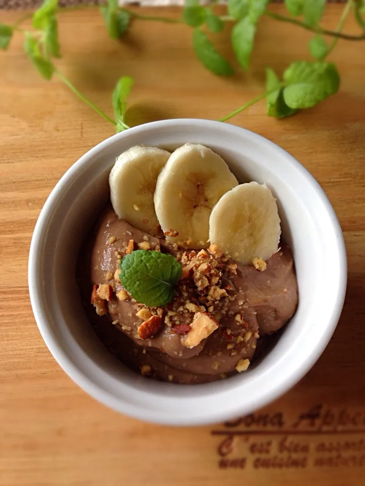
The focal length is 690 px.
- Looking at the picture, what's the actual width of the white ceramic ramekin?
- Approximately 95 mm.
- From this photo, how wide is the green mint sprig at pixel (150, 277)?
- Approximately 17 mm.
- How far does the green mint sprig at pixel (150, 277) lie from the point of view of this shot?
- Approximately 202 mm.
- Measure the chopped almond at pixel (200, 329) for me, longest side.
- Approximately 12 mm.
